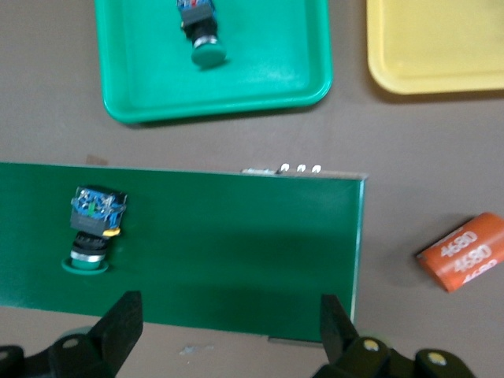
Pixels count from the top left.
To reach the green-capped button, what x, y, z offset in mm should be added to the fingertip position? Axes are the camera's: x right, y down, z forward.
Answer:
-135, -25, 113
